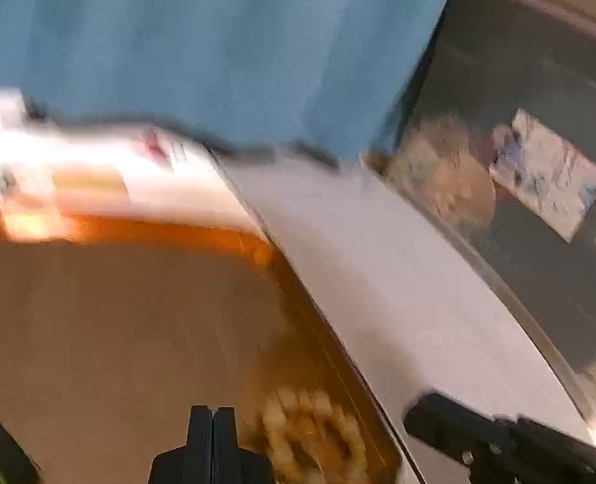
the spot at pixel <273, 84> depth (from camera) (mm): 454
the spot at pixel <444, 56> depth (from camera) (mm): 616
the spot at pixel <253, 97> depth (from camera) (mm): 454
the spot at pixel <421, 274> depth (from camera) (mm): 477
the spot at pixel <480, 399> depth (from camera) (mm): 332
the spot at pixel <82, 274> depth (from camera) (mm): 243
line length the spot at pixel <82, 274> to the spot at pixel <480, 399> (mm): 353
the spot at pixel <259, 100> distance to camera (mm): 459
